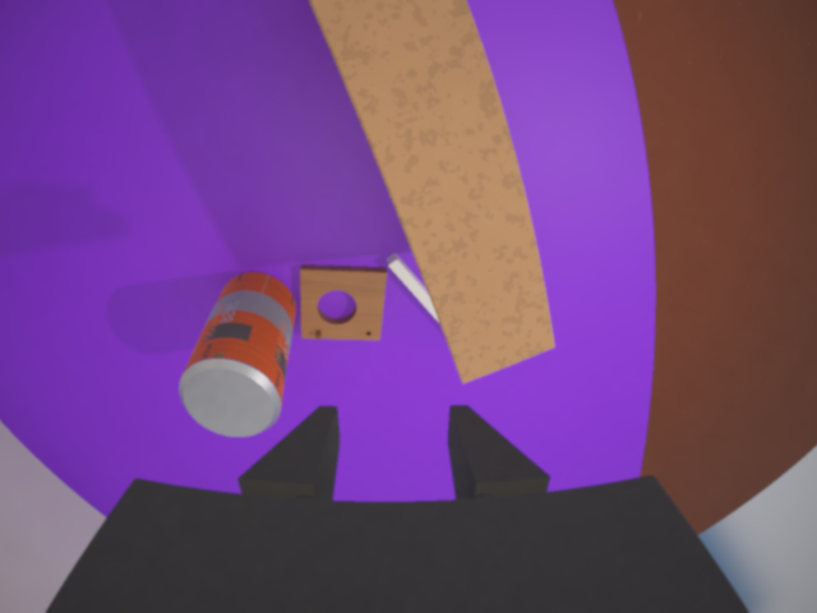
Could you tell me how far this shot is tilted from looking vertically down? 32°.
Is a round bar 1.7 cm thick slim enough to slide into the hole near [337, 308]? Yep.
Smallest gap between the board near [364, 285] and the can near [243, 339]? 0.4 cm.
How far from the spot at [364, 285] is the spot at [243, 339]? 11.7 cm.
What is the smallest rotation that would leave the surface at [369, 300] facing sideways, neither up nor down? 90°.
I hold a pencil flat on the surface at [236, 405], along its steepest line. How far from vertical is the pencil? 90°.
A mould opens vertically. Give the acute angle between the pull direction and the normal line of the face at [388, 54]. 0°.
